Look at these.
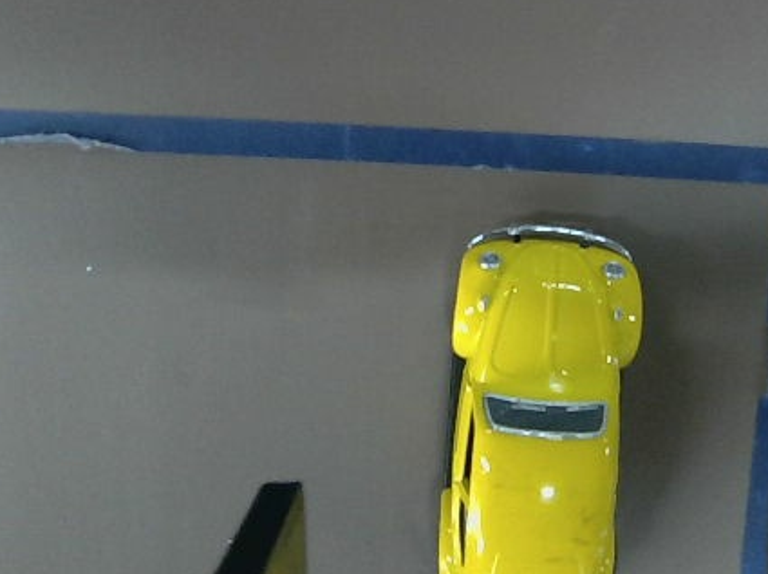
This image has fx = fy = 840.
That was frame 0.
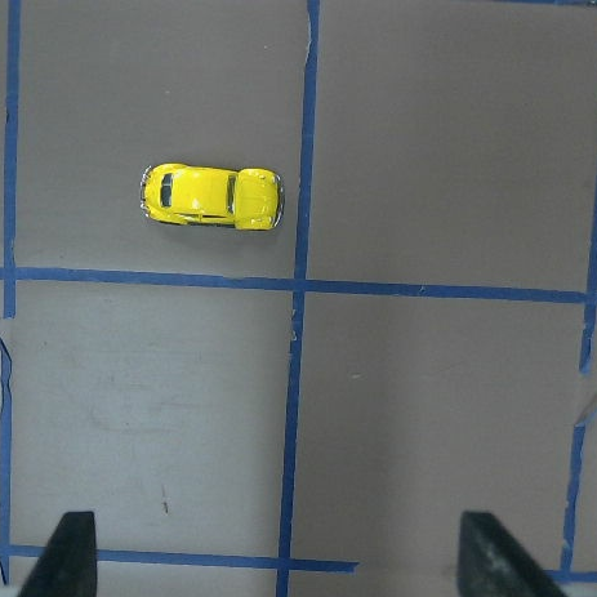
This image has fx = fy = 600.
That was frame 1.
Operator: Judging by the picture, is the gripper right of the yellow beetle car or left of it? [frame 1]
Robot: Right.
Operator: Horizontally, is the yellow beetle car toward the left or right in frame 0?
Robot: Right.
